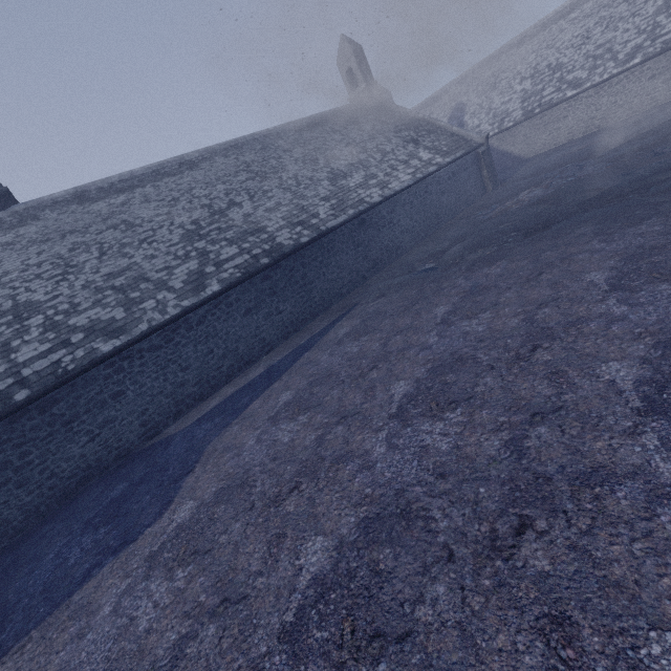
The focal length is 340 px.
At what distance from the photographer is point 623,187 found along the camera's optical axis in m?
11.0

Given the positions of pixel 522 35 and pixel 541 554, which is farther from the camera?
pixel 522 35

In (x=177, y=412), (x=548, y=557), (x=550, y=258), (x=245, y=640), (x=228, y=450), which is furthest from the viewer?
(x=177, y=412)

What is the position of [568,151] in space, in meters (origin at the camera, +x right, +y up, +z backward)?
(15.00, 11.83, -21.58)

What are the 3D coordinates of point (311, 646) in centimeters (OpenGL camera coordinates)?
(-23, -309, -333)

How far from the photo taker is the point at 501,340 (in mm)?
6477

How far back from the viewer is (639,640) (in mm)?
2410

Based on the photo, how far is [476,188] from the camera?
2127cm

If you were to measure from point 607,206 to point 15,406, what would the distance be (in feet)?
56.5

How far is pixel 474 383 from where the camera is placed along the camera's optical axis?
225 inches

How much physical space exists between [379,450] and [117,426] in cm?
836

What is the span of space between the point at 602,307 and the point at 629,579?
4692 mm

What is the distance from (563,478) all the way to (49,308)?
13310 millimetres

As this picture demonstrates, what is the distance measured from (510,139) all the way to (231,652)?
3490 centimetres

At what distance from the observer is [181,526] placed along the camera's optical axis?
5914 mm

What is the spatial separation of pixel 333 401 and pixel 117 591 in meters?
4.72

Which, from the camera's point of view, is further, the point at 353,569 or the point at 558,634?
the point at 353,569

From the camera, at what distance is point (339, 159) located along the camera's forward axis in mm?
18062

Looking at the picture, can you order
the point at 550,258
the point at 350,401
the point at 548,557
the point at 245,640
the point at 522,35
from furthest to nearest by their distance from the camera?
the point at 522,35 → the point at 550,258 → the point at 350,401 → the point at 245,640 → the point at 548,557

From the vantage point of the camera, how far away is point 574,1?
1006 inches

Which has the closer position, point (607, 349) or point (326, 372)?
point (607, 349)

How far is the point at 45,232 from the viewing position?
12758 mm

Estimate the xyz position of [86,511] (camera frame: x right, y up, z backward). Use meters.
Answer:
(-6.02, -4.24, -8.11)
